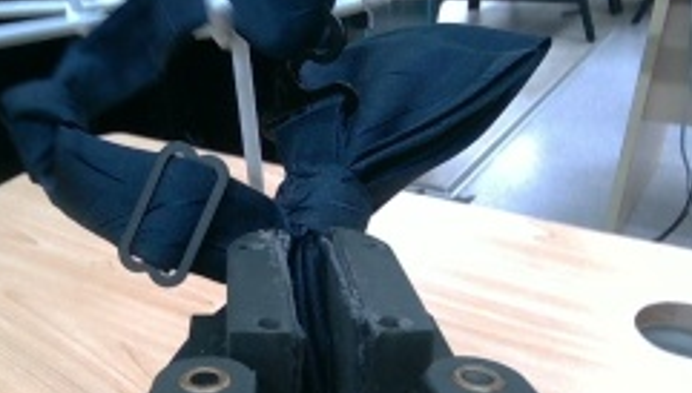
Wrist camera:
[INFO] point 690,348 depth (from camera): 35 cm.
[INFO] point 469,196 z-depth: 186 cm.
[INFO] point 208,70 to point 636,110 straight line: 92 cm.
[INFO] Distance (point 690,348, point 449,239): 15 cm.
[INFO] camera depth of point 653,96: 140 cm.
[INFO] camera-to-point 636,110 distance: 143 cm.
